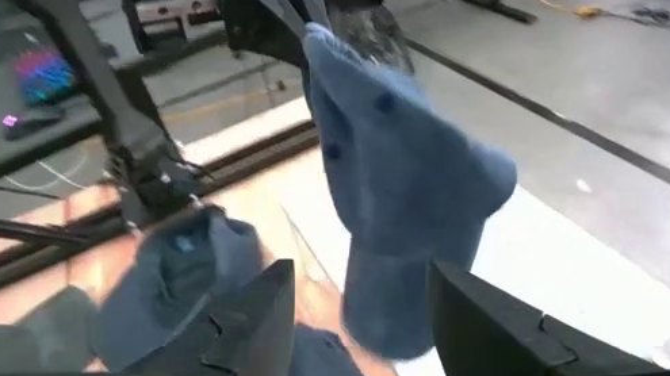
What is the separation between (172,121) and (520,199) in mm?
2669

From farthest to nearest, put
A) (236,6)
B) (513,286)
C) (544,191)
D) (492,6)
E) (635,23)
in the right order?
(492,6) > (635,23) > (544,191) > (513,286) > (236,6)

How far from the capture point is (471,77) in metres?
2.56

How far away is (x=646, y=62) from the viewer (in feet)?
7.79

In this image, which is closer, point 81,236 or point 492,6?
point 81,236

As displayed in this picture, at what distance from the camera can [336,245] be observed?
24.49 inches

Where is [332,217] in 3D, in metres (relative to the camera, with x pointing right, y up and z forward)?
(-0.005, -0.045, 0.667)

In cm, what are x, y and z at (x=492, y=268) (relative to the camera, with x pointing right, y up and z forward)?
(13.8, -7.1, 38.8)

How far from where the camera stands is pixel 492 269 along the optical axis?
387 mm

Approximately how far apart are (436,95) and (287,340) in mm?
2518

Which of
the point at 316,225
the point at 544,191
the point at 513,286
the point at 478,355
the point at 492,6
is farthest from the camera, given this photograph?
the point at 492,6

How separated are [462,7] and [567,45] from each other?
0.97m

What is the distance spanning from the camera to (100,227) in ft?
2.33

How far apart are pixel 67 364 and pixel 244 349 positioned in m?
0.59

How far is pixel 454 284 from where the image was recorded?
0.286ft

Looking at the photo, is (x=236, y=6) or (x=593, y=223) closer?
(x=236, y=6)

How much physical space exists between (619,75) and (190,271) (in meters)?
2.52

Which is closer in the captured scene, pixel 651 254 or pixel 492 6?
pixel 651 254

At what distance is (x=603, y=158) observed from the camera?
1.89 m

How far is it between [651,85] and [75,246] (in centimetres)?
258.8

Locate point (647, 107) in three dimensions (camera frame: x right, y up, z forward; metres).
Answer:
(1.477, 0.380, 2.100)

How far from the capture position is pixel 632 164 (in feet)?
6.04

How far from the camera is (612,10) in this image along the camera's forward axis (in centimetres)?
284.4
